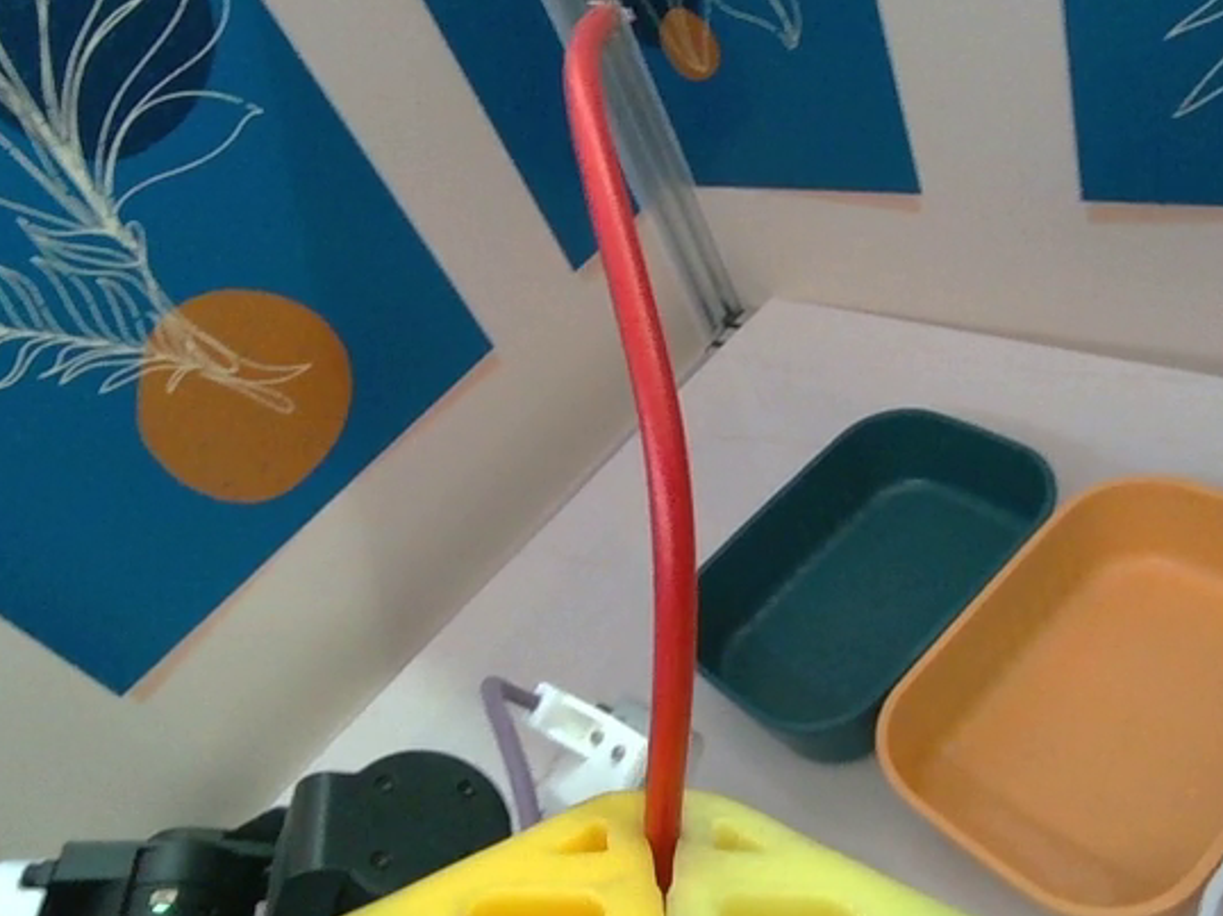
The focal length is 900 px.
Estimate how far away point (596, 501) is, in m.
0.805
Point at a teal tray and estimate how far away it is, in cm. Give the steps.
Location: (842, 580)
Edge pixels: (748, 711), (964, 422)
Apparent size = √((964 - 748)² + (711 - 422)²) = 361 px
Actual size ≈ 24.1 cm
Distance from the camera = focal length · actual size / apparent size = 900 · 24.1 / 361 = 60.1 cm
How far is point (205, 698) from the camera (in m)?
0.714
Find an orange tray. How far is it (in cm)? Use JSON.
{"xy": [1099, 726], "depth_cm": 48.9}
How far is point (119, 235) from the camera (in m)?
0.582
